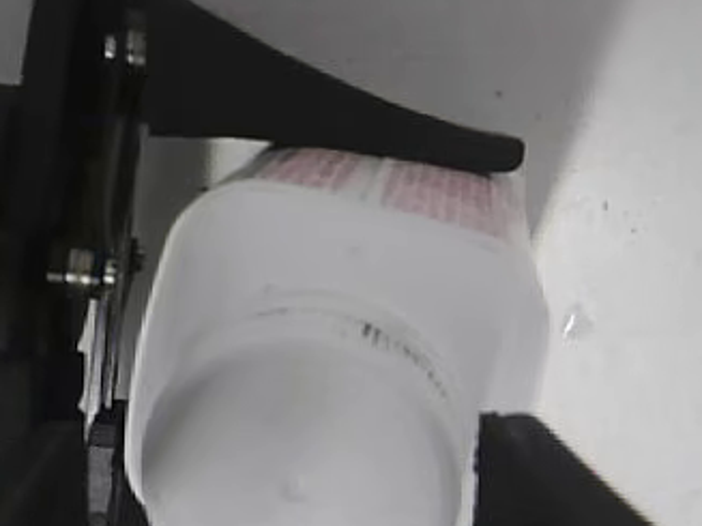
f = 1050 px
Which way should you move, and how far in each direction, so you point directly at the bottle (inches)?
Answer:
0.3 inches right / 0.6 inches up
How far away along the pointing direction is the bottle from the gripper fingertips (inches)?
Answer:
0.8 inches
